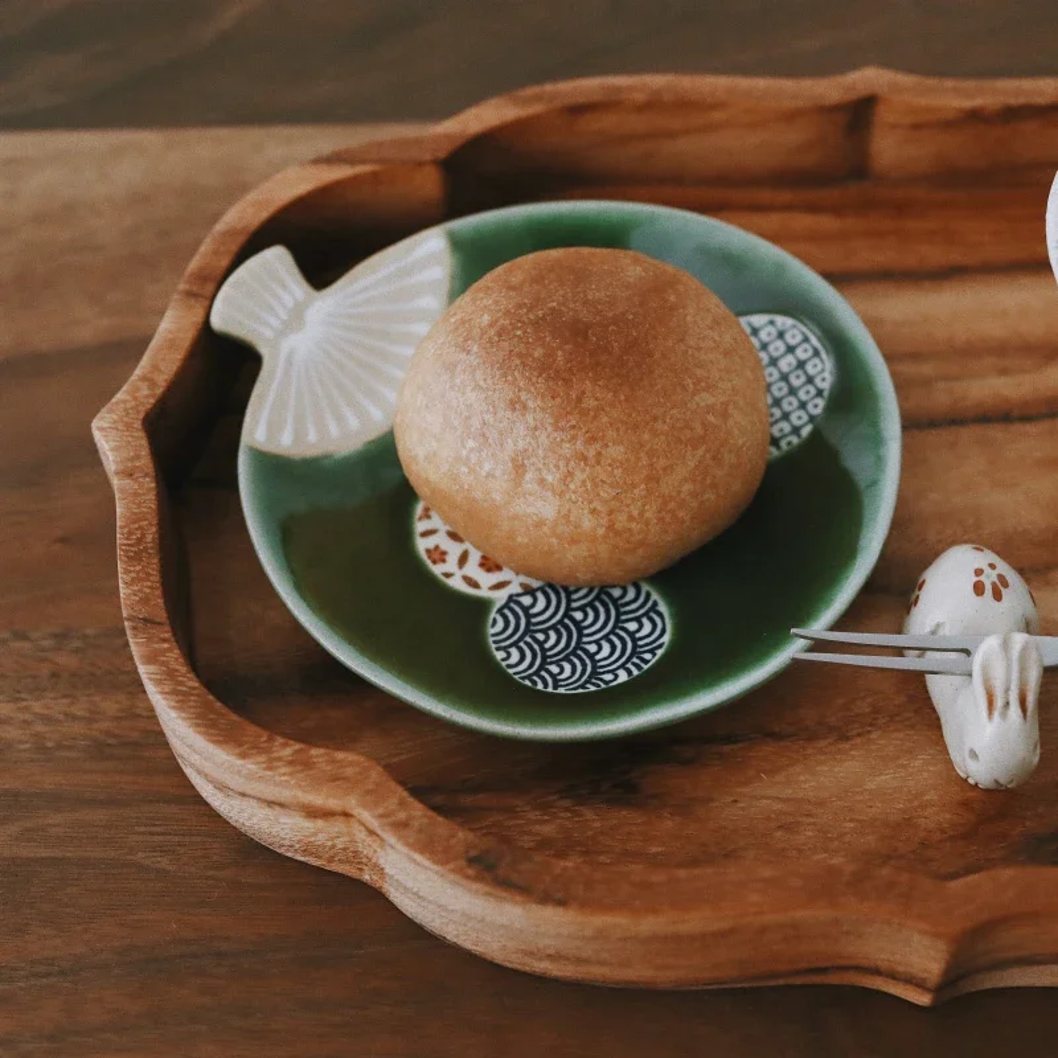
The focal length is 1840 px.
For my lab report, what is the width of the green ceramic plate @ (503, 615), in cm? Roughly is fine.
14 cm

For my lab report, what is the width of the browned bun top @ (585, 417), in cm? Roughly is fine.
7 cm

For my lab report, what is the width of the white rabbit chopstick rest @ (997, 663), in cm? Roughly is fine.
2 cm

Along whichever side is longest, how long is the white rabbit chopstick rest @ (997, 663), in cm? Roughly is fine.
5 cm

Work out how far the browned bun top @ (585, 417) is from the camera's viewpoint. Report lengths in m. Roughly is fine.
0.36 m

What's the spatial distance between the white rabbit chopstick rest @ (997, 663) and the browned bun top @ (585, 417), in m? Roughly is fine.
0.09 m

